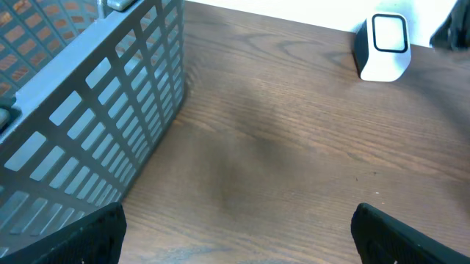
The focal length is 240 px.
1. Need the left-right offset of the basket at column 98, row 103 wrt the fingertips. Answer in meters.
It's 0.113 m to the left.
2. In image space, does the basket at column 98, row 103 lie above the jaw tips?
Yes.
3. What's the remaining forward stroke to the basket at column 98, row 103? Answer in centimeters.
Something like 11.4 cm.
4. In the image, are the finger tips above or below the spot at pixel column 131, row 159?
The finger tips appear below the spot at pixel column 131, row 159 in the image.
